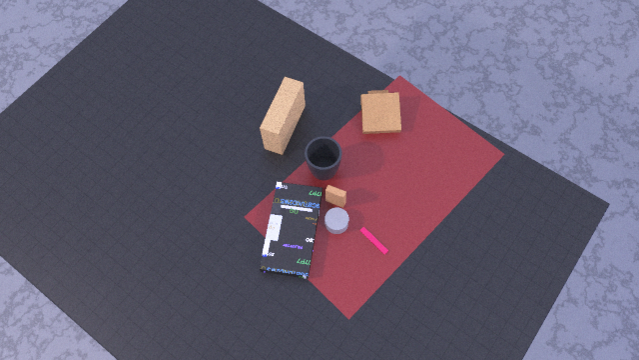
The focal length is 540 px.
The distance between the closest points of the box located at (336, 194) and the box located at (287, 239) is 0.3 in.
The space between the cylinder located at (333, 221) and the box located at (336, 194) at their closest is 0.5 in.
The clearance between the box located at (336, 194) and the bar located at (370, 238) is 2.2 in.
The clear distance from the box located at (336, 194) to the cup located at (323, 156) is 1.0 in.
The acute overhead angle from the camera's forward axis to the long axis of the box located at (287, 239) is 12 deg.
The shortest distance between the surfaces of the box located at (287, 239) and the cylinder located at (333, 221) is 0.6 in.
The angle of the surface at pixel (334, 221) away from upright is 90 deg.
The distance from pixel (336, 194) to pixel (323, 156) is 4.6 in.
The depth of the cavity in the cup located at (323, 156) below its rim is 2.7 in.
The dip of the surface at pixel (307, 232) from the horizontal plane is 0 deg.
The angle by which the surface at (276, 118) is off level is 0 deg.
